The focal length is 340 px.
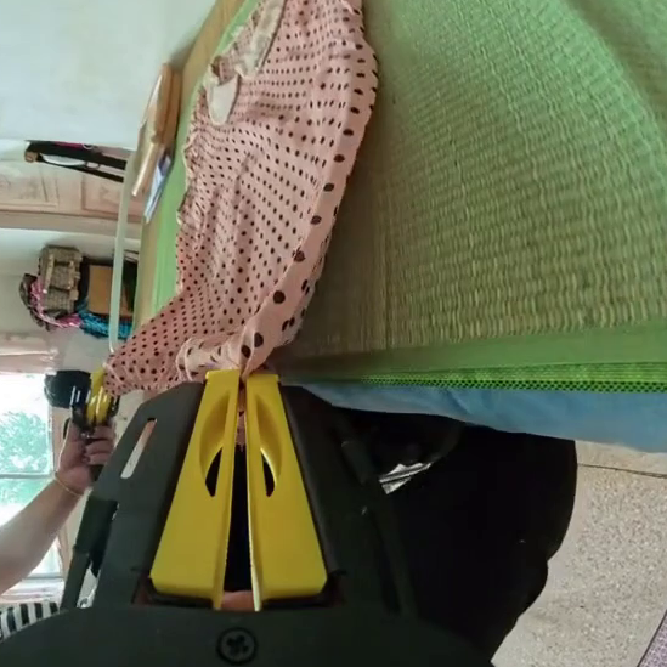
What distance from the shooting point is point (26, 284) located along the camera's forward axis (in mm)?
2099

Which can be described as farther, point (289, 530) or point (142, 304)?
point (142, 304)

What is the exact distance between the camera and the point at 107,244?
7.213 feet

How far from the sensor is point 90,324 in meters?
2.368

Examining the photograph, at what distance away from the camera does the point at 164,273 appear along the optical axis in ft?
2.600

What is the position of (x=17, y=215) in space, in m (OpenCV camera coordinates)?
(-2.196, -0.984, 1.702)

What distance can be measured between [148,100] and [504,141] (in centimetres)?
131.9

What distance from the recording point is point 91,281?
226.4 centimetres

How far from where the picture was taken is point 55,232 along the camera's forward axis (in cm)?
186.5

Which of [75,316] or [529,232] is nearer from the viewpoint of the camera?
[529,232]

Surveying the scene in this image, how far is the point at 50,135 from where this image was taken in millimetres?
980

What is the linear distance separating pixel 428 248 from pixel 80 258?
2.792 metres

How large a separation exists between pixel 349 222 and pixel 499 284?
0.125 m

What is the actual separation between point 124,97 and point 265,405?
140.4 cm

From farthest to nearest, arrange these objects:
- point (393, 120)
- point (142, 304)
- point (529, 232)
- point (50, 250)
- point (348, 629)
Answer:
point (50, 250), point (142, 304), point (393, 120), point (529, 232), point (348, 629)

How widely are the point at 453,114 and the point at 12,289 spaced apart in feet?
12.364

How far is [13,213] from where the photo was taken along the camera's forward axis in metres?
1.688

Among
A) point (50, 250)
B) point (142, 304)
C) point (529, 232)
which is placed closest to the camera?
point (529, 232)

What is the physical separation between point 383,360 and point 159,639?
0.201 metres

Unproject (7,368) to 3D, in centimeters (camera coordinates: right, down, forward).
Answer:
(-297.6, 23.1, 217.3)

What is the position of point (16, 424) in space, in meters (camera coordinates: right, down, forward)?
(-3.183, 0.857, 2.354)

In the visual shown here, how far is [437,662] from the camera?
0.040 m

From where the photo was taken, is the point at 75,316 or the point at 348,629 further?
the point at 75,316
